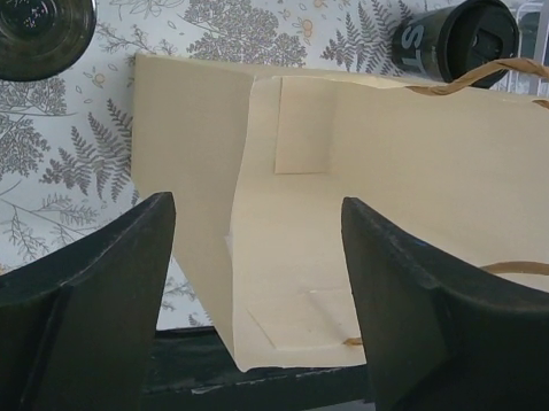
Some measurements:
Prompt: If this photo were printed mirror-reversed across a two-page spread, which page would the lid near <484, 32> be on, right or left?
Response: Left

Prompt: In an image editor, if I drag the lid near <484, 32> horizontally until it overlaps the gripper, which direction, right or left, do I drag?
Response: Left

